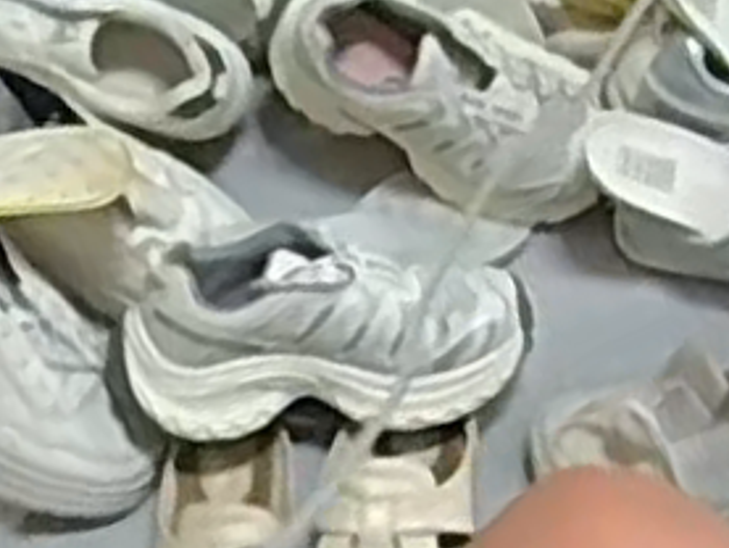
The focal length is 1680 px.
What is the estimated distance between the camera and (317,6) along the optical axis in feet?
3.739

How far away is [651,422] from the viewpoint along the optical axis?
103.2cm

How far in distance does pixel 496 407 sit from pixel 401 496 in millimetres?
110

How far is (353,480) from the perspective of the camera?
41.14 inches

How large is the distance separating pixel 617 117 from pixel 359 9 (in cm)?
20.0

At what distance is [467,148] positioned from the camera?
3.865ft

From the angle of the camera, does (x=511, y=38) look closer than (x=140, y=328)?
No

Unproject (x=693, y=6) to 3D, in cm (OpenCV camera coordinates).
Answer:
(22.2, -18.0, 111.7)

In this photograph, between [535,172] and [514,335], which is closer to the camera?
[514,335]

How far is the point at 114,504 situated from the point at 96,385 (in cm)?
7.8

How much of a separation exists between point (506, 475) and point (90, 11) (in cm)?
42.6

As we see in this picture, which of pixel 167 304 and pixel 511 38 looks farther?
pixel 511 38

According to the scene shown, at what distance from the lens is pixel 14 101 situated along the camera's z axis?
112.8 centimetres

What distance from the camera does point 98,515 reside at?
1122mm

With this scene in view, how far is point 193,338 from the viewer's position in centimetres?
104.9

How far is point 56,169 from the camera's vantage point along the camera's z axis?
104.2cm

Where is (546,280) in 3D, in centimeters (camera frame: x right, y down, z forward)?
(13.0, 0.5, 120.2)

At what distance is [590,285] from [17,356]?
1.303ft

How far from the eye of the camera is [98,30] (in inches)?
46.65

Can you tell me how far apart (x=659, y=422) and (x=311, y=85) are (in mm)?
357

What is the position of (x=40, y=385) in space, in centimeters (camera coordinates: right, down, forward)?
(-20.1, 7.0, 108.0)
